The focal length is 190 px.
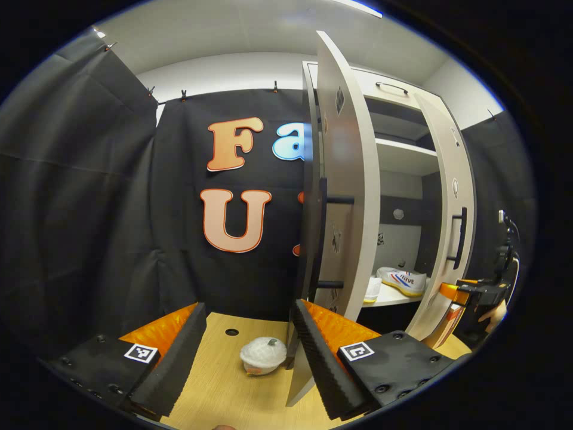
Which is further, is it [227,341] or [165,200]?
[165,200]

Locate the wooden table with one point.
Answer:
[225, 388]

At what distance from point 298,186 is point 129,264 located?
84.9 cm

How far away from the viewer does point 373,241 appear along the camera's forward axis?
16.8 centimetres

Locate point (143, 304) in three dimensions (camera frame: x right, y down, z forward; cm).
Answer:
(-63.9, 48.4, 60.8)

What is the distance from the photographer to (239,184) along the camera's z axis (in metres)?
0.822

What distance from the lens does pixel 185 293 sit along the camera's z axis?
0.795 meters

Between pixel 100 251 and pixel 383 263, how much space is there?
1.143m

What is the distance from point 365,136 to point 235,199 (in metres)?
0.721

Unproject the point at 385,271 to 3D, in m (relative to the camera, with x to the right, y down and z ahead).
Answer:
(0.355, 0.214, 0.575)

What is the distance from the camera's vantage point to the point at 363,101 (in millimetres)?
166

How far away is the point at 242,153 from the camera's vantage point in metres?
0.833

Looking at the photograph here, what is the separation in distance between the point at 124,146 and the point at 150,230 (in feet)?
1.578

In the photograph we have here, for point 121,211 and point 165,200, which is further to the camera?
point 165,200

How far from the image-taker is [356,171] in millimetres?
197

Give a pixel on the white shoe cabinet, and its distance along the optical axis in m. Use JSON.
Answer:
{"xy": [397, 159], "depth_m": 0.536}

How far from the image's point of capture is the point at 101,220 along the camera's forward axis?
478 mm

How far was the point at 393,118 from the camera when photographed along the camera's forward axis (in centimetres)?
52.3
